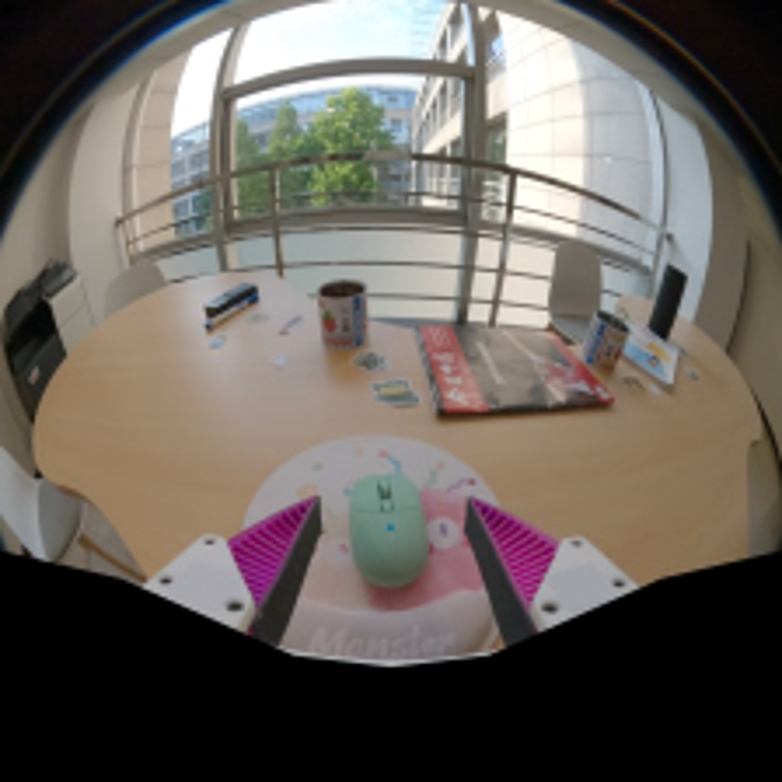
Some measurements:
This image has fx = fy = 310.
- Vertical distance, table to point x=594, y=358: 2.0 cm
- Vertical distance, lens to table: 24.5 cm
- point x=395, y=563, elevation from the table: 4.1 cm
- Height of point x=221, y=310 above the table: 2.1 cm
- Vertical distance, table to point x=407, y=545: 4.5 cm
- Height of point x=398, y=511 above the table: 4.5 cm
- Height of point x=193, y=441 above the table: 0.0 cm
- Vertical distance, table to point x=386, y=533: 4.6 cm
